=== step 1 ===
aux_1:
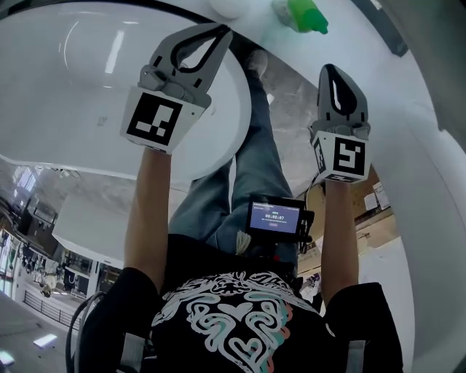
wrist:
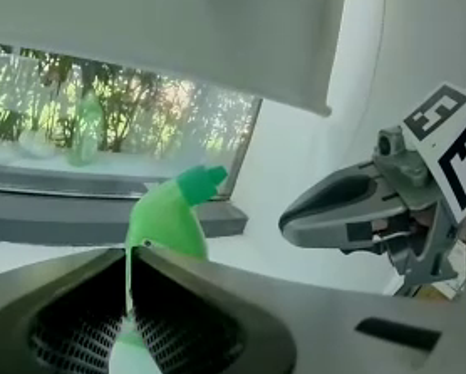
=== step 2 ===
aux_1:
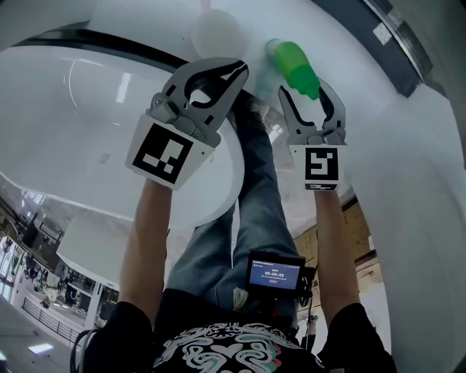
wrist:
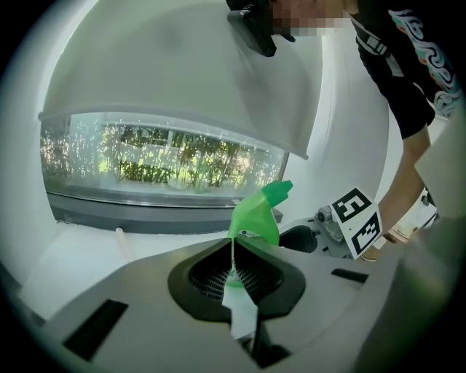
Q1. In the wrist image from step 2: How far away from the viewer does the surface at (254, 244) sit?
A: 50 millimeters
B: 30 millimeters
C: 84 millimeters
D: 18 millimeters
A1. C: 84 millimeters

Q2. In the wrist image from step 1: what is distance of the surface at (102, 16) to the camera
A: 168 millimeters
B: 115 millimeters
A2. A: 168 millimeters

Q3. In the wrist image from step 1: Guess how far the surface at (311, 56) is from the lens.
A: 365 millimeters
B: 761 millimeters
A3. A: 365 millimeters

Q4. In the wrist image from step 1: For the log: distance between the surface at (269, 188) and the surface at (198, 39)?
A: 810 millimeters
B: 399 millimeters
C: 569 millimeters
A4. B: 399 millimeters

